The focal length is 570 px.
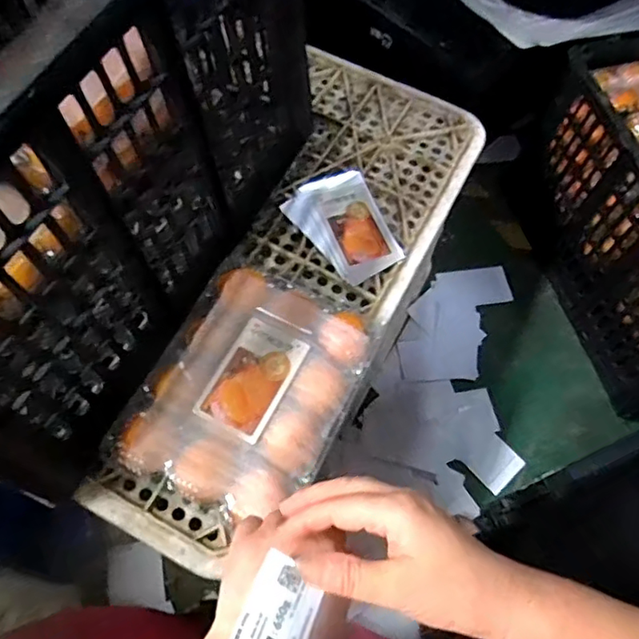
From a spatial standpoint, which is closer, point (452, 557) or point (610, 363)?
point (452, 557)

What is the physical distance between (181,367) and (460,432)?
19.52 inches

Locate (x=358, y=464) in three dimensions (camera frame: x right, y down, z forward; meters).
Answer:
(0.055, 0.206, 0.807)

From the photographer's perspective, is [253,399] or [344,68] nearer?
[253,399]

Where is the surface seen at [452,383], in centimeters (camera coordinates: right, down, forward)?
(20.4, 9.8, 87.2)

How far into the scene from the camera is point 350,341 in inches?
20.02

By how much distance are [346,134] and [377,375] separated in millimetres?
366

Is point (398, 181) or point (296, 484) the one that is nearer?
point (296, 484)

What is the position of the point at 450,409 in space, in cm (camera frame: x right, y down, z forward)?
(19.8, 13.6, 85.5)

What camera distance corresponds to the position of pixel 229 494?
0.448 metres

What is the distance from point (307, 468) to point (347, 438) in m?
0.355

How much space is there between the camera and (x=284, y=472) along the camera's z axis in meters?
0.463

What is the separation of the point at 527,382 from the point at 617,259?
8.75 inches

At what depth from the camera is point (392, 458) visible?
2.691 ft

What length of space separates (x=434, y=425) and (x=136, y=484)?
1.601 ft

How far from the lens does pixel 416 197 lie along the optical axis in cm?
64.3

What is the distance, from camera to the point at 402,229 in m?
0.621

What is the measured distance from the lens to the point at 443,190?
2.139 ft

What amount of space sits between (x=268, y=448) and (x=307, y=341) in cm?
10.0

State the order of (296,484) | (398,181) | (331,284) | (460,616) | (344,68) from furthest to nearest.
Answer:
1. (344,68)
2. (398,181)
3. (331,284)
4. (296,484)
5. (460,616)

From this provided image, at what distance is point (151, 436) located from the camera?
463 mm

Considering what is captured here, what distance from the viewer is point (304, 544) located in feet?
1.115

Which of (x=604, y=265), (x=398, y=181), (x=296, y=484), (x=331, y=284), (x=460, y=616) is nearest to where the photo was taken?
(x=460, y=616)
